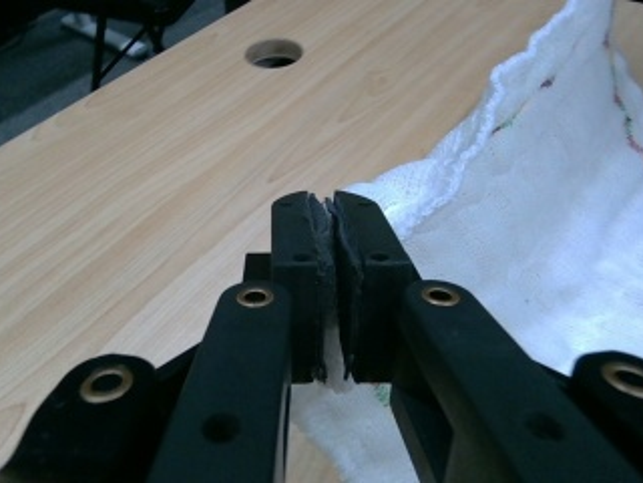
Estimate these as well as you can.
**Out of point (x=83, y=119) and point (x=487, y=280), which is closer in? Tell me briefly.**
It looks like point (x=487, y=280) is nearer.

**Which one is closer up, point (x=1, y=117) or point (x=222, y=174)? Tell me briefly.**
Point (x=222, y=174).

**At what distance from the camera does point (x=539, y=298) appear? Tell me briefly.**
Close to 8.0 inches.

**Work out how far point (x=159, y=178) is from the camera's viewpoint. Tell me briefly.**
I'd estimate 10.7 inches.

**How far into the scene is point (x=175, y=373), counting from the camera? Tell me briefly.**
The camera is 2.7 inches from point (x=175, y=373).

